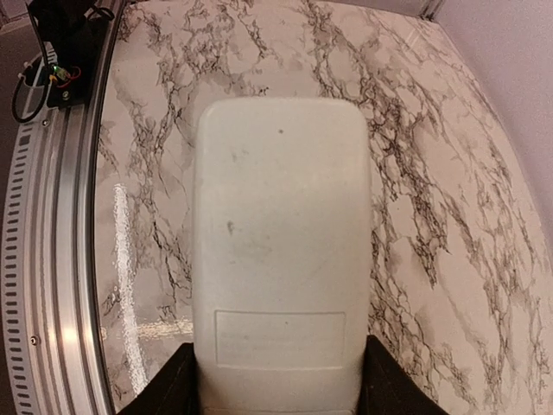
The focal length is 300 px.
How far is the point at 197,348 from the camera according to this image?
8.2 centimetres

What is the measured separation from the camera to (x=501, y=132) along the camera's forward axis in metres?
0.457

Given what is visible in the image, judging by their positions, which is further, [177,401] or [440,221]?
[440,221]

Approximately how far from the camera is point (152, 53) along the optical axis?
1.253 ft

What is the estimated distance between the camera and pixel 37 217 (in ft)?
0.907

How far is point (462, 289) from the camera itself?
0.329m

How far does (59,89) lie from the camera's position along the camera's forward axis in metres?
0.321

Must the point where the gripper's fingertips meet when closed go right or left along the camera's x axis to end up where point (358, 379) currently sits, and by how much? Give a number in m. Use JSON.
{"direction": "right", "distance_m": 0.025}

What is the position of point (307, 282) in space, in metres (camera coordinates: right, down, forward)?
(0.010, 0.021, 0.080)

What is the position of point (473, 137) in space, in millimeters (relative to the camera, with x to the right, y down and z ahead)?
(359, -120, 431)

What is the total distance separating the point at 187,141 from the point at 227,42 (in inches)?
7.46

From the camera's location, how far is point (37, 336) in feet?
0.759

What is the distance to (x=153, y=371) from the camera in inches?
9.80

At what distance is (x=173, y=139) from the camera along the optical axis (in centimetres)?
33.7

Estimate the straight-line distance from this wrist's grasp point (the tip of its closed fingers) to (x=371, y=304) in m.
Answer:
0.247

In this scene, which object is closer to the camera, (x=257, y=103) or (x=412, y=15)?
(x=257, y=103)

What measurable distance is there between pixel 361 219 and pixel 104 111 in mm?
374

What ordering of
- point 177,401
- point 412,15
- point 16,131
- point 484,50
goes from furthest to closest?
point 412,15
point 484,50
point 16,131
point 177,401

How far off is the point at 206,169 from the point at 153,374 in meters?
0.260

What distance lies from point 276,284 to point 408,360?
0.306 metres

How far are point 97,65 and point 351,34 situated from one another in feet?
1.410

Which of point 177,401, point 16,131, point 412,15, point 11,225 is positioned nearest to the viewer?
point 177,401

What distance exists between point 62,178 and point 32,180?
48 mm

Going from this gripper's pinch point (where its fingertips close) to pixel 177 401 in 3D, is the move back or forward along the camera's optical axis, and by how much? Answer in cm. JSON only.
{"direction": "back", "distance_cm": 2.2}

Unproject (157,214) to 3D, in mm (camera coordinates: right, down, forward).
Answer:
(-120, 10, 304)

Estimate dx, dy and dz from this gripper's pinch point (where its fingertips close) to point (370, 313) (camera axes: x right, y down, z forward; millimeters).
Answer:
(109, 68, 209)
